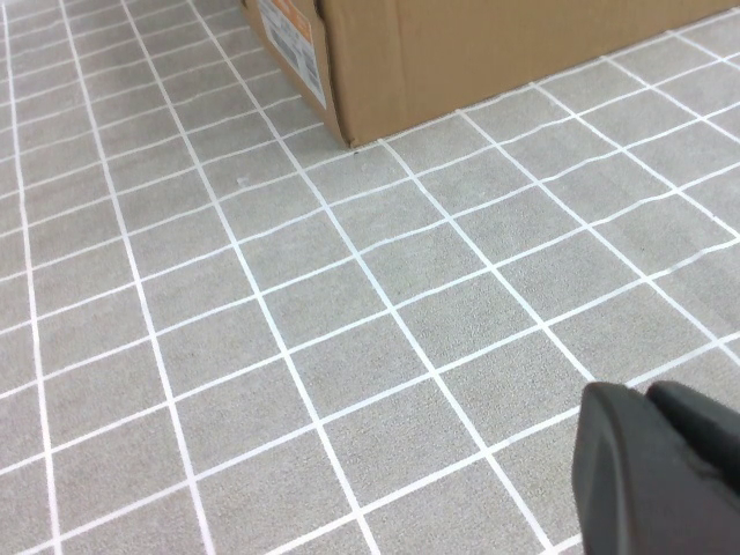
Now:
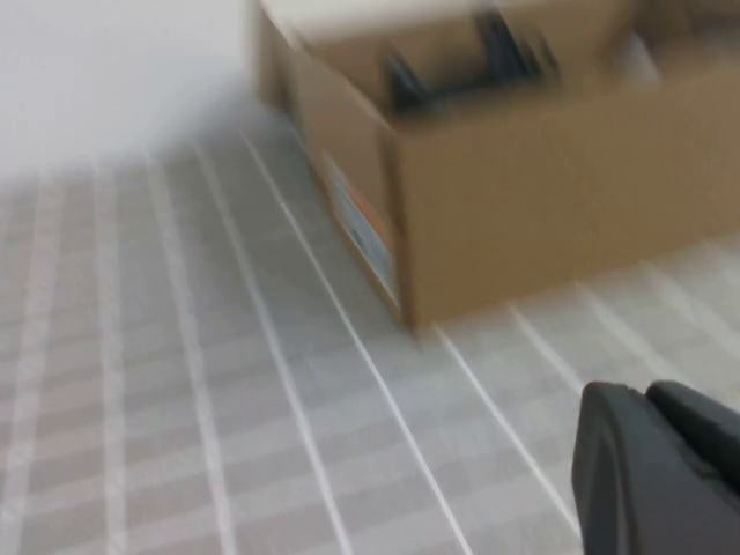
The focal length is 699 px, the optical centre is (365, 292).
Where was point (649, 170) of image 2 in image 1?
out of view
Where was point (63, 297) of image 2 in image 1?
out of view
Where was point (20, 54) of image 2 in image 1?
out of view
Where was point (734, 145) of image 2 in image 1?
out of view
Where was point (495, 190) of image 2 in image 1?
out of view
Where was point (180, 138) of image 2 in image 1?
out of view
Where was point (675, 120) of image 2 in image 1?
out of view
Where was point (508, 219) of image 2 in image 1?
out of view
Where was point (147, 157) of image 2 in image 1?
out of view
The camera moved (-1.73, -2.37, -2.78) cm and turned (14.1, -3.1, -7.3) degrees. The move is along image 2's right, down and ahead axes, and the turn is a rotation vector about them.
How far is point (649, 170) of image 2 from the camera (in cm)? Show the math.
In image 1: out of view, so can't triangulate
Estimated depth ≈ 39.3 cm
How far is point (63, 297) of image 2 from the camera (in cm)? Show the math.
In image 1: out of view, so can't triangulate
Estimated depth ≈ 47.3 cm
